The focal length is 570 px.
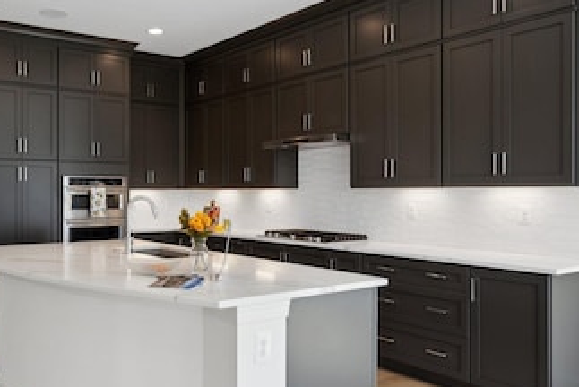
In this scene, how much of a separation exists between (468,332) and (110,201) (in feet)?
11.8

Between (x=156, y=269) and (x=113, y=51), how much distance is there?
12.1ft

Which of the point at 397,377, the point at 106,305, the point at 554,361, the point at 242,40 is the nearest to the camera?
the point at 106,305

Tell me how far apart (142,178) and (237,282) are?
413 centimetres

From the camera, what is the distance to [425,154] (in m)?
4.36

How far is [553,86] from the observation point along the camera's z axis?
3.71 m

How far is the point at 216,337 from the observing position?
2.32 meters

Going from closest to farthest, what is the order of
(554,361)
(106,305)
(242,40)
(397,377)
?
(106,305), (554,361), (397,377), (242,40)

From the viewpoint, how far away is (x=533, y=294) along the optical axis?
11.6ft

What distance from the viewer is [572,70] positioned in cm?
365

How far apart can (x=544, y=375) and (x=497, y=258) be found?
0.73m

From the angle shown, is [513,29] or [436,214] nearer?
[513,29]

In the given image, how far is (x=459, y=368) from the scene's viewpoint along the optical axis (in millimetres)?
3872

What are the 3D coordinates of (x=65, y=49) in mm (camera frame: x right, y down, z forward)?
(-2264, -1466, 5404)

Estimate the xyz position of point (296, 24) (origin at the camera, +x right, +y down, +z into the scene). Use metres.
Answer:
(0.04, -1.55, 5.29)

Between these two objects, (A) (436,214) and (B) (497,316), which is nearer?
(B) (497,316)

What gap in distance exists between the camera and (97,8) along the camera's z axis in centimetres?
472

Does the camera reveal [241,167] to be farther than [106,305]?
Yes

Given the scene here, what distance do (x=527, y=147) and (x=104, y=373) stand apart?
2838mm

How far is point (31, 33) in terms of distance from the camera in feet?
16.7

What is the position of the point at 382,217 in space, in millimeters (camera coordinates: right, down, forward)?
(753, 206, 5080)

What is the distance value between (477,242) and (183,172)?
3531 millimetres

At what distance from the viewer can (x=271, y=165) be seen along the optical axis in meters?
5.71
